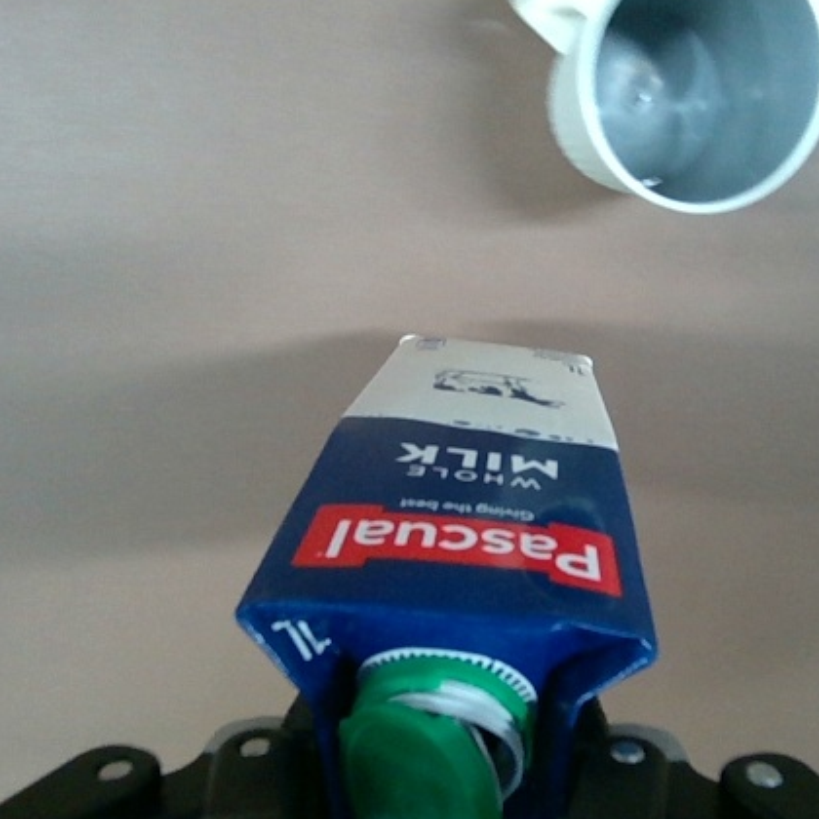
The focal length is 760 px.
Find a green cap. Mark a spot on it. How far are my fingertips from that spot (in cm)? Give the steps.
Where the fingertips would meet: pixel (454, 713), depth ≈ 16.4 cm
Green cap: pixel (428, 800), depth ≈ 10.7 cm
Ahead = object depth - fingertip depth = 10.7 - 16.4 = -5.7 cm
Right of the fingertips ≈ 0.0 cm
Down from the fingertips ≈ -0.9 cm
Total distance = sqrt(ahead^2 + right^2 + down^2) = sqrt((-5.7)^2 + 0.0^2 + (-0.9)^2) = 5.8 cm
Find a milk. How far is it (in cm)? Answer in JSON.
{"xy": [459, 539], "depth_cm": 12.9}
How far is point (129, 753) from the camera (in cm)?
11.1
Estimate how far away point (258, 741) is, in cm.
11.7
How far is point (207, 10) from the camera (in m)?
0.30
